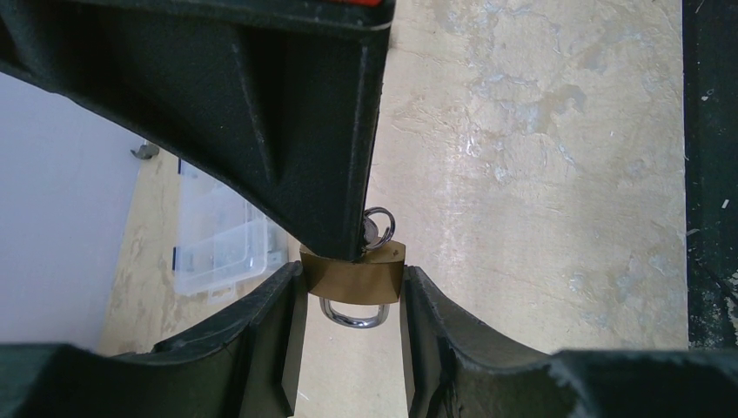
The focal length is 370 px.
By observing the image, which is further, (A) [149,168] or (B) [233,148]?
(A) [149,168]

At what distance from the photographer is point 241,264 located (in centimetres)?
35.1

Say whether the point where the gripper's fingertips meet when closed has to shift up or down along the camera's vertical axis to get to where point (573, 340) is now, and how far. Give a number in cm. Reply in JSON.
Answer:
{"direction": "down", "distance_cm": 5.3}

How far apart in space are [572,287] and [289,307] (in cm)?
19.0

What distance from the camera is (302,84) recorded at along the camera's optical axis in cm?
7.3

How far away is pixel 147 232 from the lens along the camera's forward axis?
55.5 centimetres

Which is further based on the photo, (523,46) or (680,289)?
(523,46)

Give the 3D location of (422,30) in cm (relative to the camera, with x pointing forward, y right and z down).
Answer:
(33.9, 4.3, -16.5)

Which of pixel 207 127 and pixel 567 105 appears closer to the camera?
pixel 207 127

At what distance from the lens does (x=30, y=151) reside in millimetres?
511

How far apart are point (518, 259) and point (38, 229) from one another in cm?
62.8

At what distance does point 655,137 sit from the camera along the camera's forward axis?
0.727ft

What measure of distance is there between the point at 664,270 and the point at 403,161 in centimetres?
19.4

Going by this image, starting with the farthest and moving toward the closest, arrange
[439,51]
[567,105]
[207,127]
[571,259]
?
1. [439,51]
2. [567,105]
3. [571,259]
4. [207,127]

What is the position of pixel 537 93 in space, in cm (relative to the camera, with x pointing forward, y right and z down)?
(26.7, 11.7, -8.5)

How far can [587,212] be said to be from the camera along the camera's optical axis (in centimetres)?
23.4

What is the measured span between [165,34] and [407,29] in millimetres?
319

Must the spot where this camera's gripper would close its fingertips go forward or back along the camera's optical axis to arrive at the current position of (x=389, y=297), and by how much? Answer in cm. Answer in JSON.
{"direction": "back", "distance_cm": 1.8}

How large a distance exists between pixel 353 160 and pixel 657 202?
214 millimetres

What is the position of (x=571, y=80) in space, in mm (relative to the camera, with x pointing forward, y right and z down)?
(256, 136, -91)

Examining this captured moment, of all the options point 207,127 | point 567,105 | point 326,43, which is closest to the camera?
point 326,43

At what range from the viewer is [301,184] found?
0.094 metres

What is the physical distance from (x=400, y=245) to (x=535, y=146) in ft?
0.565

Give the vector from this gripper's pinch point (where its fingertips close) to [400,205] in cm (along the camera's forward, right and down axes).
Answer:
(16.4, 3.0, -3.0)

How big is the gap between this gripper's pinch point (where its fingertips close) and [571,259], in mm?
156

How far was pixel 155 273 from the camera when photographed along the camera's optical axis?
51.5 cm

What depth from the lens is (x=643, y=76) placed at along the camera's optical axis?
23.2 cm
